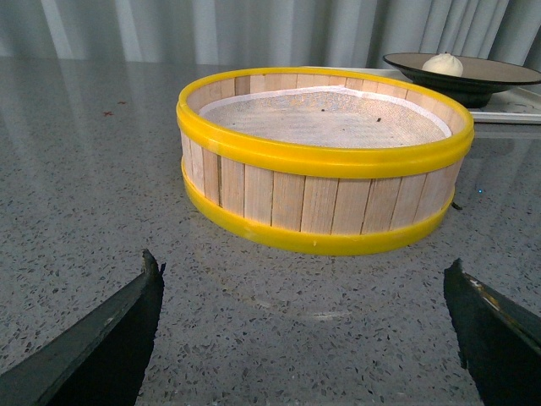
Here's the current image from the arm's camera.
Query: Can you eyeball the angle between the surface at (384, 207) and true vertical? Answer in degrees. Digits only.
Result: 1
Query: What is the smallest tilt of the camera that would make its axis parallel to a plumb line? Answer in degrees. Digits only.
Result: 58
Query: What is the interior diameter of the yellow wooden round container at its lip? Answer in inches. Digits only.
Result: 8.3
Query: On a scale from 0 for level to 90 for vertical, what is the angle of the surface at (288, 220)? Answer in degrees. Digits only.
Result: 90
